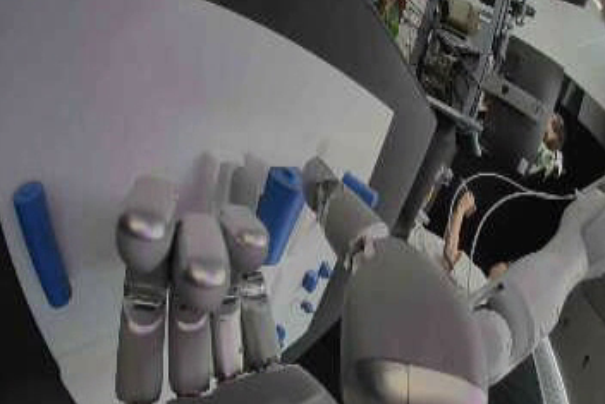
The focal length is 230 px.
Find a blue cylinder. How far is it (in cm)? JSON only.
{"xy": [281, 202], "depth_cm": 14.8}
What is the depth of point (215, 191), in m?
0.14
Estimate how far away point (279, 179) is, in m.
0.15
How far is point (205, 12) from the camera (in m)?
0.09
